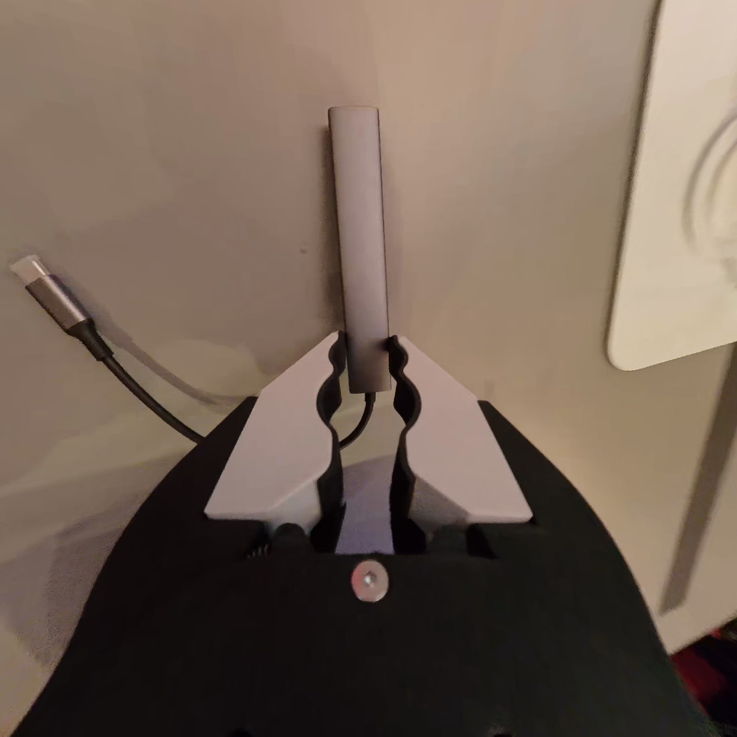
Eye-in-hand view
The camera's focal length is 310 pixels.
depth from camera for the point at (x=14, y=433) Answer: 5.6 inches.
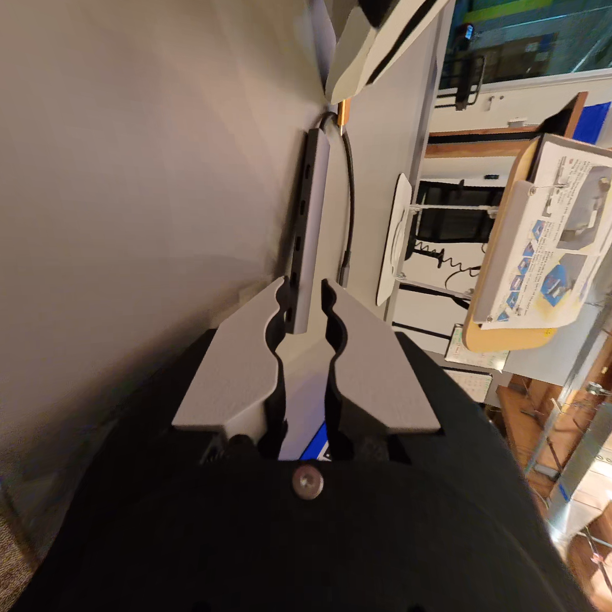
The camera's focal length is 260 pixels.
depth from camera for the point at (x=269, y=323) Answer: 3.8 inches.
